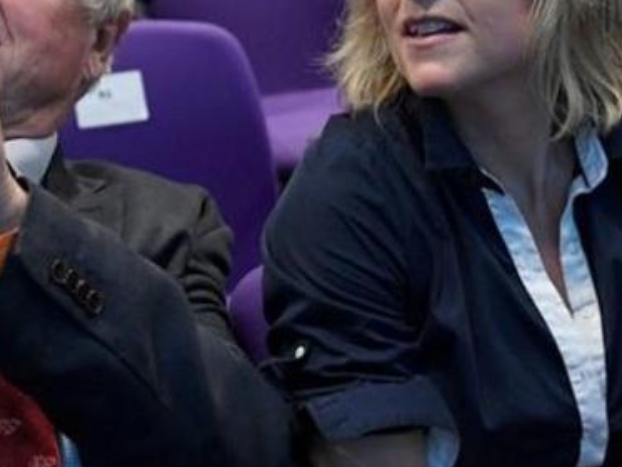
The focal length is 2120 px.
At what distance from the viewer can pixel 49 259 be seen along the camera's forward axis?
5.35 feet

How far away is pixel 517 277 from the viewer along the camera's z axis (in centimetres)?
189

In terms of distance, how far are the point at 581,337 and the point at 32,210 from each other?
531 mm

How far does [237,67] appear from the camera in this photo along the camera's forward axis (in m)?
3.11

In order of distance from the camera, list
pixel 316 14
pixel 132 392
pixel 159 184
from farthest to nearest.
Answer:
pixel 316 14
pixel 159 184
pixel 132 392

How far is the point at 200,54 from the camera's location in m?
3.09

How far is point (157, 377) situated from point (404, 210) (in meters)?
0.31

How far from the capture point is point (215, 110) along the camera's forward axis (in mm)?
3093

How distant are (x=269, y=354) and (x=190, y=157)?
1183mm

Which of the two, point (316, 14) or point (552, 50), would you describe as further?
point (316, 14)

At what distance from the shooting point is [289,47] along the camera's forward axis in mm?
4232

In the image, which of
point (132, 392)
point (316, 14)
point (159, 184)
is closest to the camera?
point (132, 392)

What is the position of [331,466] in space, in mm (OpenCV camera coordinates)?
(17, 202, 1842)

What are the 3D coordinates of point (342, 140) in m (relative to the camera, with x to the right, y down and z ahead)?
(0.03, -0.08, 1.93)

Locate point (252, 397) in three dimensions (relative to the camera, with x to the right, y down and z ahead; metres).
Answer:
(-0.05, 0.14, 1.79)

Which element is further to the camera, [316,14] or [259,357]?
[316,14]

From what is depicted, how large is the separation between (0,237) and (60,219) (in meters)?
0.05

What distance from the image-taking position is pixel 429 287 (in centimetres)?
188

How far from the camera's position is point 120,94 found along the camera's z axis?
305 cm

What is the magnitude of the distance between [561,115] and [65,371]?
0.56 meters

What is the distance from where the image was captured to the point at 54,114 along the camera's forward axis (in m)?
1.99

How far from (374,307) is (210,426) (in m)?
0.20
